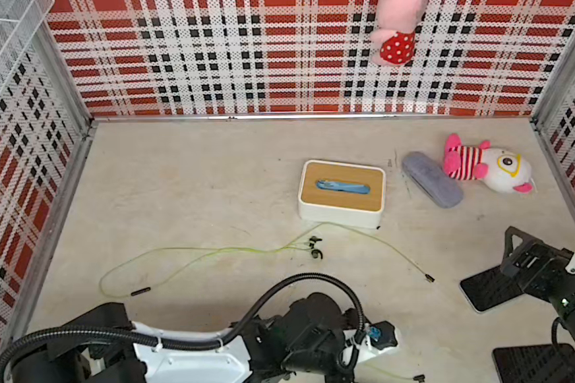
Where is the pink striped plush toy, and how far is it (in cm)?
(504, 171), 101.8 cm
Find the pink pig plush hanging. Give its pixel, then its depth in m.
(401, 2), 0.926 m
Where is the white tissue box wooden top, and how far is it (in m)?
(353, 194), 1.037 m
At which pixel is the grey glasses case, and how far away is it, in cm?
(425, 172), 108.6 cm
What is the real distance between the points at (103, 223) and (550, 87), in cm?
110.9
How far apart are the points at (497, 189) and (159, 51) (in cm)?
81.8
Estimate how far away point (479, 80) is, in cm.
121.3
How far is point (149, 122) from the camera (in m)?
1.274
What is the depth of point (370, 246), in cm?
101.2
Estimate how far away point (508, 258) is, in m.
0.672
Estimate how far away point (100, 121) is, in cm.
126.6
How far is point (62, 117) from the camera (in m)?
1.183
